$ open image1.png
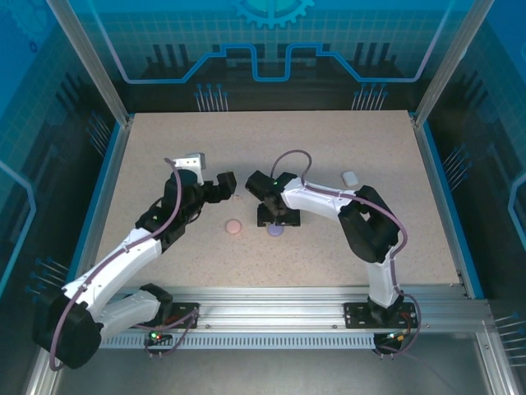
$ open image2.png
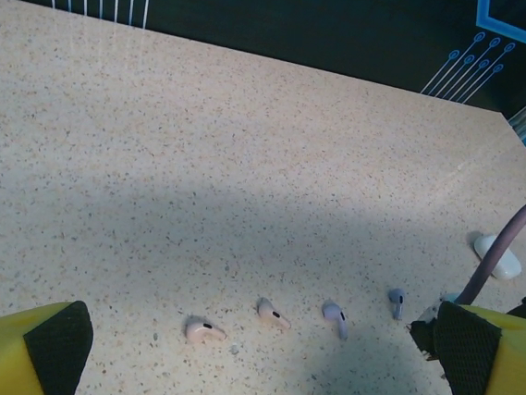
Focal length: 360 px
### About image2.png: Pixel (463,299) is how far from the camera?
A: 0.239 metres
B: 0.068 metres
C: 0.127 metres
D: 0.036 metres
A: 0.239 metres

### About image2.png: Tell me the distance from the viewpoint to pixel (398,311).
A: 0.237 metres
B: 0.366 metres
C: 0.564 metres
B: 0.366 metres

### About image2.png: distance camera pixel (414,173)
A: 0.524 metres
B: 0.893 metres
A: 0.524 metres

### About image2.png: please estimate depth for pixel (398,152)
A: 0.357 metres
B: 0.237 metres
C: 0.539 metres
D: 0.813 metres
C: 0.539 metres

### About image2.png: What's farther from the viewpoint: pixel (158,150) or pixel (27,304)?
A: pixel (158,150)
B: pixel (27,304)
A: pixel (158,150)

